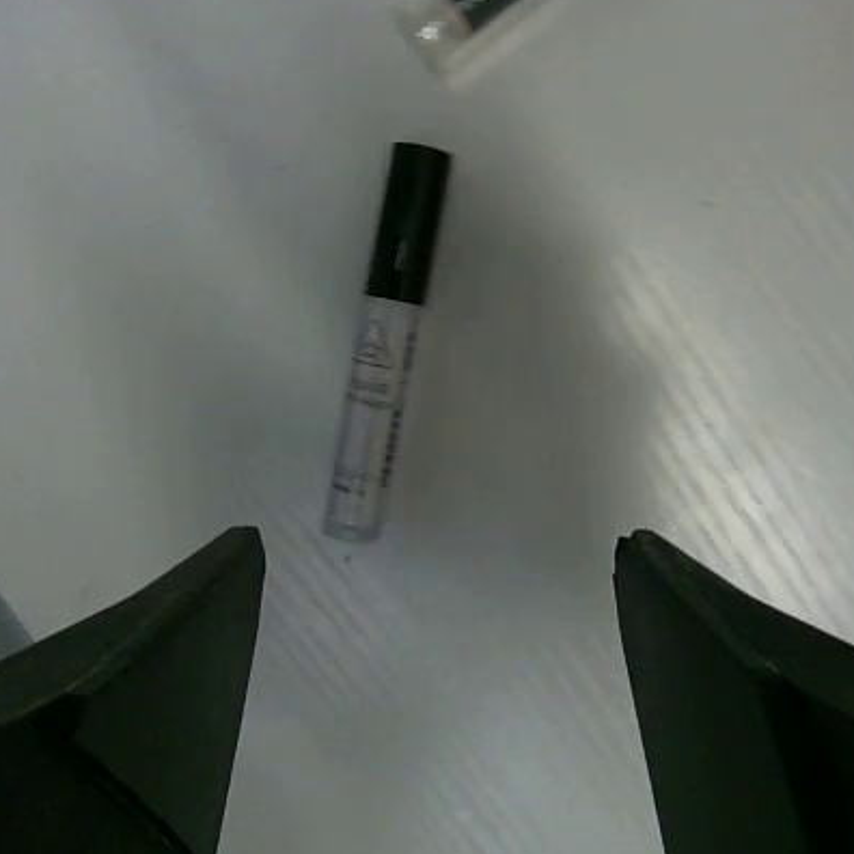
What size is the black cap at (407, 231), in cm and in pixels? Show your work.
Real size ≈ 3.3 cm
Edges: (395, 298), (424, 148)
Apparent size = √((424 − 395)² + (298 − 148)²) = 153 px
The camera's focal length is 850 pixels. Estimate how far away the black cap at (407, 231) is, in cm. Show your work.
Distance from the camera = focal length × real size ÷ apparent size = 850 × 3.3 ÷ 153 = 18.3 cm
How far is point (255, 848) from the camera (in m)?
0.219
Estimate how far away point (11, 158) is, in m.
0.202
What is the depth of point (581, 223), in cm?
19.0
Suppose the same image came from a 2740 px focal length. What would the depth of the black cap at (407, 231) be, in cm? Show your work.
Distance from the camera = focal length × real size ÷ apparent size = 2740 × 3.3 ÷ 153 = 59.1 cm
